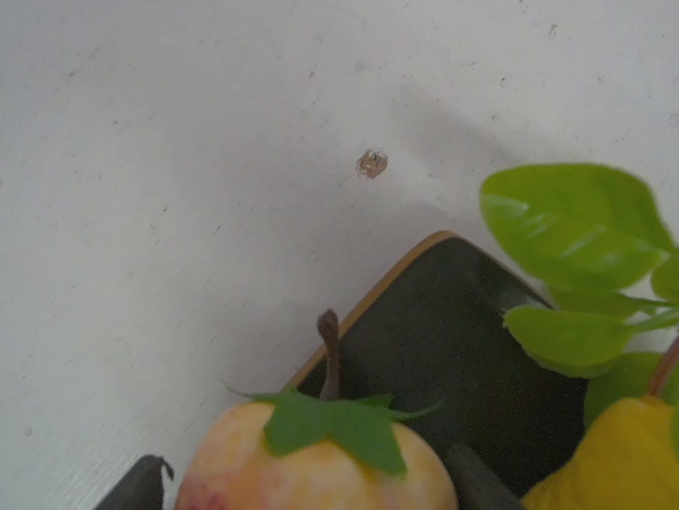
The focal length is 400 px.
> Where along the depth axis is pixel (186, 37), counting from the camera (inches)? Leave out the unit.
6.5
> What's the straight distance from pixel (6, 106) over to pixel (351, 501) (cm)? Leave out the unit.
19.0
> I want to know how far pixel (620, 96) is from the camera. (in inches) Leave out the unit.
7.0
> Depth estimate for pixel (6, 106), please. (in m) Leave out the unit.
0.148
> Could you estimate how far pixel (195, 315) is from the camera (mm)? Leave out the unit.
137
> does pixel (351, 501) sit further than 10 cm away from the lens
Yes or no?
No
